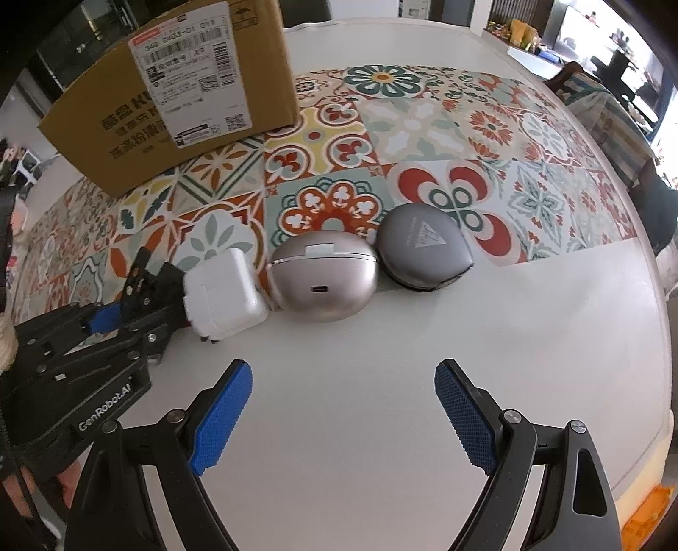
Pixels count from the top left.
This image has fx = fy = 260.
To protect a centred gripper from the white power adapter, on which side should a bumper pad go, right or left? left
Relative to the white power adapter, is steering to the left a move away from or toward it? toward
